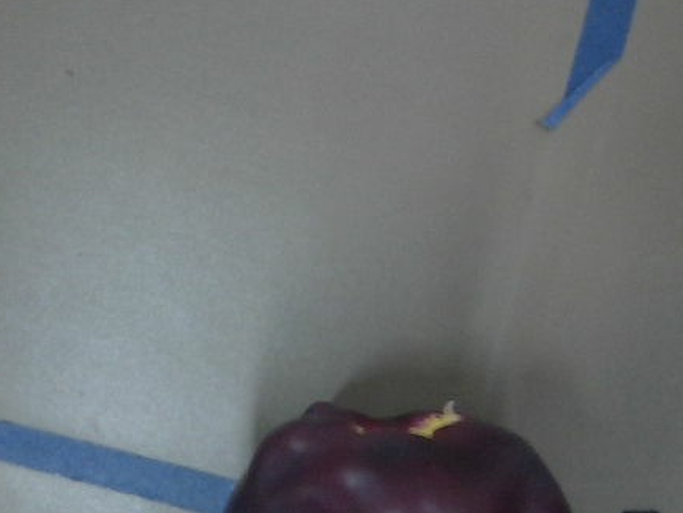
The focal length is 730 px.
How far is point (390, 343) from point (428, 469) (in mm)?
40

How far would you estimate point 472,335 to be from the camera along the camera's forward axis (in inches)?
6.55

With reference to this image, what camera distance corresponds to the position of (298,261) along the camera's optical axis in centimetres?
16.8

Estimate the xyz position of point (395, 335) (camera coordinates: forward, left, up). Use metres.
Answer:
(0.168, -0.012, -0.018)

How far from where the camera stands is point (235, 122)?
0.168 metres

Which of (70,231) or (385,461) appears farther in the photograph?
(70,231)

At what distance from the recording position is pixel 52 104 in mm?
171

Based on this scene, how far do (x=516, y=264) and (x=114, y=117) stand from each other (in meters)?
0.098

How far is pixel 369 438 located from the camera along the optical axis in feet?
0.466

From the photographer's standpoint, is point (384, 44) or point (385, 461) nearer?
point (385, 461)

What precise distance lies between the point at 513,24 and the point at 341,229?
0.059m

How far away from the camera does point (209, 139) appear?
0.168m

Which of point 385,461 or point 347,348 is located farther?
point 347,348

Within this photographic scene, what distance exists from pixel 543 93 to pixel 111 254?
0.105 m

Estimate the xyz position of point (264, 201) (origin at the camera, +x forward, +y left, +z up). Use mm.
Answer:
(168, 18, 13)

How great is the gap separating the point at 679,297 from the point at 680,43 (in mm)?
55

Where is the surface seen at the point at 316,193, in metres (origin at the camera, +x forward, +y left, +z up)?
(0.167, 0.006, 0.014)

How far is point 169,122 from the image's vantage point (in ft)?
0.554

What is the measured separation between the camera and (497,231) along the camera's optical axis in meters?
0.165

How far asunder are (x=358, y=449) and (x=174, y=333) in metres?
0.057

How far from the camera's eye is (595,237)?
0.536 feet
